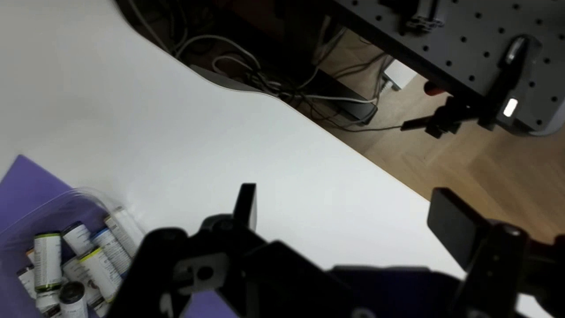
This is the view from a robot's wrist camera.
Depth comparison between the spot at <265, 19> and the box located at <79, 204>: which is farther?
Answer:
The spot at <265, 19>
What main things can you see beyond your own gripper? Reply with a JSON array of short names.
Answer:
["white tabletop", "purple container", "small bottles", "cables", "wooden floor", "dark perforated board"]
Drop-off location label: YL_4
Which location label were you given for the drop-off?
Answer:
YL_4
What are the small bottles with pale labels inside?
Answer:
They are in the purple container at the lower left.
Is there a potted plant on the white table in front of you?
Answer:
No, there is no potted plant on the white table.
